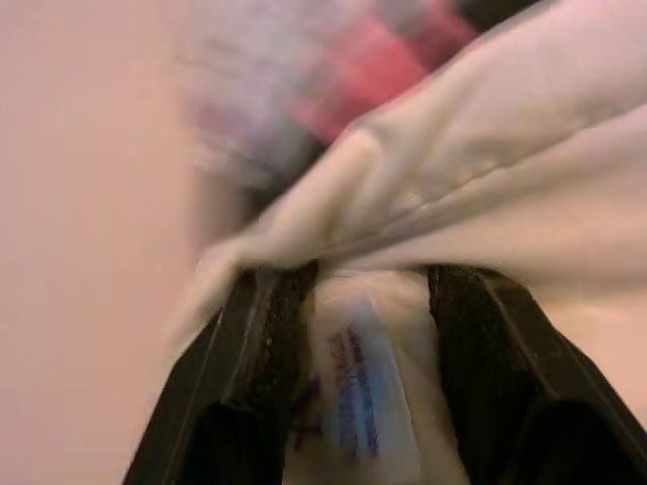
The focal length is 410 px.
From the viewpoint of this photo, the surface at (246, 446) is 61 millimetres away.
Looking through the camera, the surface at (510, 223) is about 80 millimetres away.
In this image, the depth of the surface at (381, 428) is roughly 77 millimetres.
